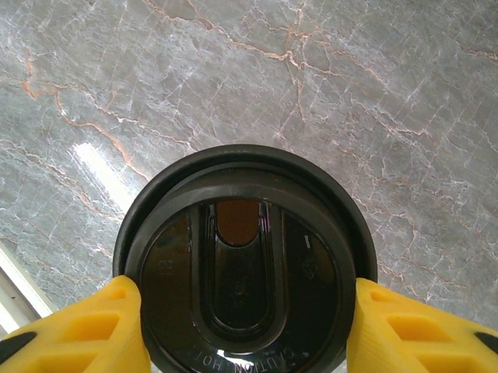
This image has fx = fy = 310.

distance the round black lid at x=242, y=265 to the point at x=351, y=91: 15.5 cm
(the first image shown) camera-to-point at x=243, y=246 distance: 10.2 cm
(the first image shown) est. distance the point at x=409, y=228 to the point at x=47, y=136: 26.1 cm
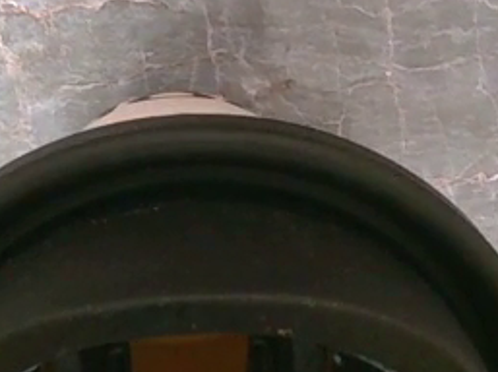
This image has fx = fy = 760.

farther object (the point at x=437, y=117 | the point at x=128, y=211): the point at x=437, y=117
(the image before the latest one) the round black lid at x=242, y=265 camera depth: 10.1 cm
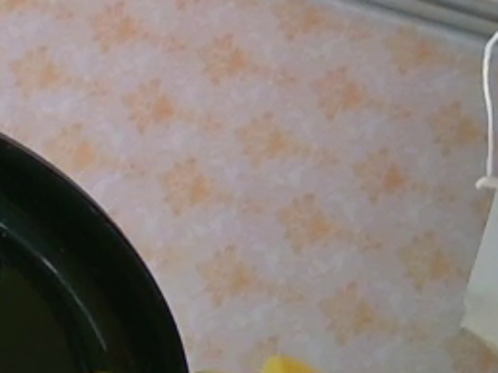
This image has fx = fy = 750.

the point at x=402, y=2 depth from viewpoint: 80.0 cm
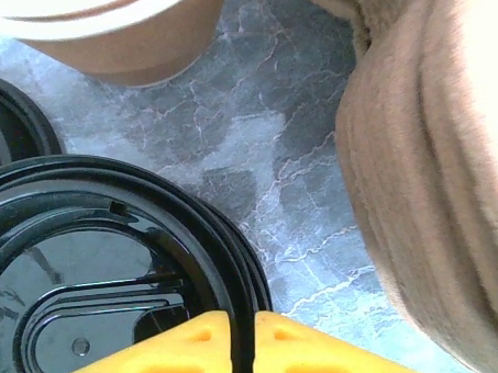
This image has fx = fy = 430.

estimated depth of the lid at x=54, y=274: 12.1 cm
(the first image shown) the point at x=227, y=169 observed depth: 10.1 cm
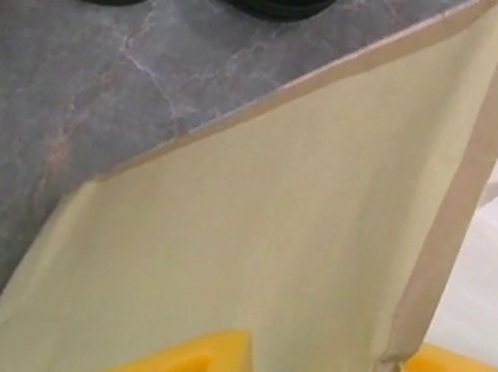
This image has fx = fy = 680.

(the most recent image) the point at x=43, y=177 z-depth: 32.7 cm
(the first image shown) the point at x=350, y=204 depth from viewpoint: 10.3 cm
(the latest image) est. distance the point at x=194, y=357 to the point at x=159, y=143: 27.0 cm
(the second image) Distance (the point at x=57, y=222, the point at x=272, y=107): 11.3 cm
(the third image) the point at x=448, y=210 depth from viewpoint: 78.9 cm
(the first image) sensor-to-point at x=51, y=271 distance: 21.6 cm
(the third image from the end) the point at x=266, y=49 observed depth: 79.4 cm
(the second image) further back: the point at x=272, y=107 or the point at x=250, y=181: the point at x=272, y=107
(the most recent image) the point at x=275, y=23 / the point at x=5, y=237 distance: 18.1 cm
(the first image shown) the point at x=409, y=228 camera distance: 21.2 cm
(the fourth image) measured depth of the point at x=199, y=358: 7.2 cm
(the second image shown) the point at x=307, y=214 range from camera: 9.2 cm
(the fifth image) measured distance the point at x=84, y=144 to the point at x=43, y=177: 2.5 cm
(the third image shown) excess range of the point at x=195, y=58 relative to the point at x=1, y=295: 68.5 cm
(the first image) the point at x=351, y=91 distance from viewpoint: 20.5 cm
